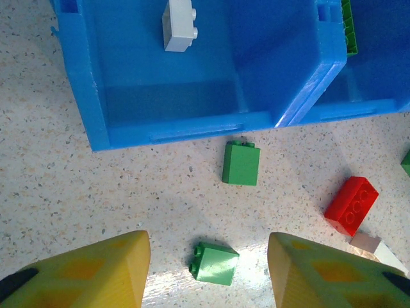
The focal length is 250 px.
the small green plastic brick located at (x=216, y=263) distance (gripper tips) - 0.159 meters
